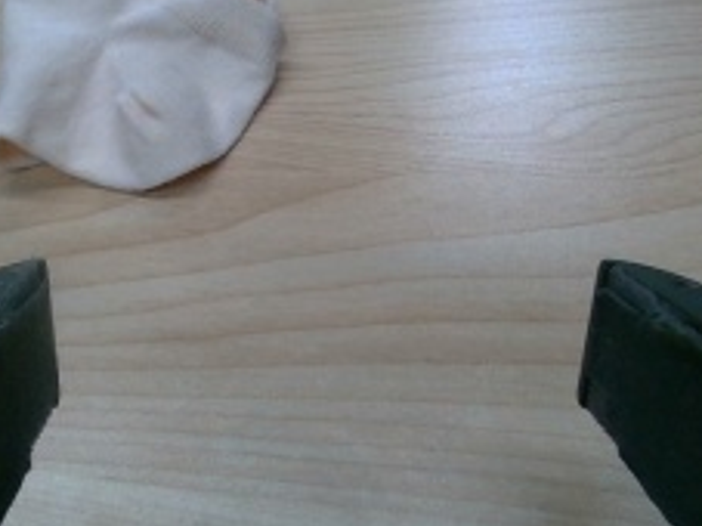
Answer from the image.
* **larger camera distance the crumpled sock near (x=128, y=54) or the point at (x=236, y=505):** The crumpled sock near (x=128, y=54)
* **depth to the point at (x=91, y=335):** 5.7 inches
* **depth at the point at (x=347, y=487):** 4.7 inches
* **Euclidean distance the point at (x=462, y=4) to the crumpled sock near (x=128, y=54):** 4.2 inches
* **camera depth of the point at (x=462, y=4):** 8.6 inches
